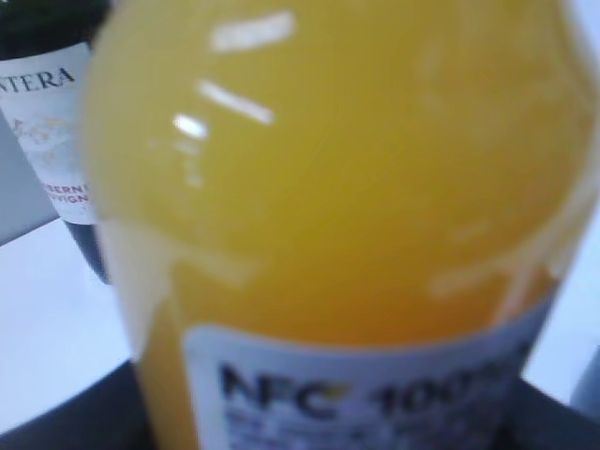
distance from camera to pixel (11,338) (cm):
25.3
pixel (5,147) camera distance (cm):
28.4
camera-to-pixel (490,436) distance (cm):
6.8
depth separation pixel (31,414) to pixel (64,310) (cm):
5.1
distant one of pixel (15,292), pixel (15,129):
pixel (15,292)
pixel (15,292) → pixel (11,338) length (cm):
3.8
